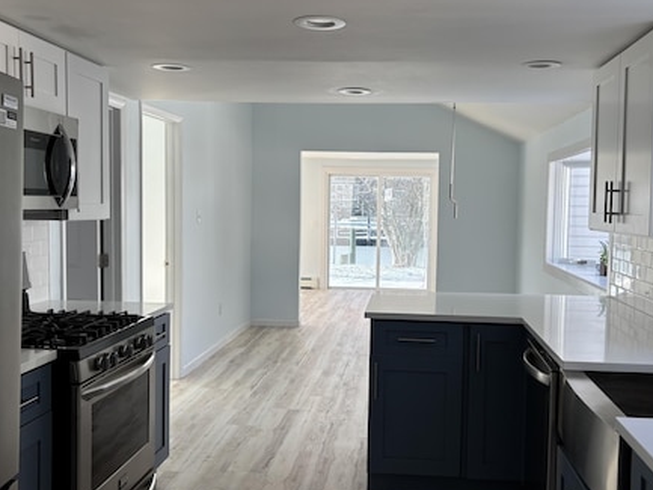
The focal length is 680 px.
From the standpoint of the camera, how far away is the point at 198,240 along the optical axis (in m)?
6.05

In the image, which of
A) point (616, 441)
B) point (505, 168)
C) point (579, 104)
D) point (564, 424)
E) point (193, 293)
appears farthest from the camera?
point (505, 168)

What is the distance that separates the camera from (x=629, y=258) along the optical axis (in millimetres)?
3580

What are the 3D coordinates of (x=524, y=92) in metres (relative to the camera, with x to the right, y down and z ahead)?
(1.17, -0.90, 3.96)

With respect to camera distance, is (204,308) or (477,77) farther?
(204,308)

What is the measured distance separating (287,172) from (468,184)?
2123mm

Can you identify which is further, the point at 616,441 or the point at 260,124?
the point at 260,124

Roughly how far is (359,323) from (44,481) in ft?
20.0

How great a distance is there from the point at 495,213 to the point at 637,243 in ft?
14.6

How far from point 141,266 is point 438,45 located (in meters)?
2.95

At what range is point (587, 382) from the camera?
225 cm

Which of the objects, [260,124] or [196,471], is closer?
[196,471]

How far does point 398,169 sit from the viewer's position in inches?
446

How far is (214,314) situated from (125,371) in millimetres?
3851

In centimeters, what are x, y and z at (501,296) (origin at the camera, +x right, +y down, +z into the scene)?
(103, 30, 396)

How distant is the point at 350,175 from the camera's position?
1156cm

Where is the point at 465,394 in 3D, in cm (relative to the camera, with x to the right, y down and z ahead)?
(66, 71, 319)

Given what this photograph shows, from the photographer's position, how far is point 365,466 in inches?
147

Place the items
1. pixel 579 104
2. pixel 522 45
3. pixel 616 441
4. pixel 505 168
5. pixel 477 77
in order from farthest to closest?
pixel 505 168, pixel 579 104, pixel 477 77, pixel 522 45, pixel 616 441

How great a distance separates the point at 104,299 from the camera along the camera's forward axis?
4564 mm

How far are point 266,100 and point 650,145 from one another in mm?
2687

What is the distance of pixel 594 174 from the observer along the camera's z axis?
321 cm

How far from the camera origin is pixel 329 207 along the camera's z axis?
38.3 feet
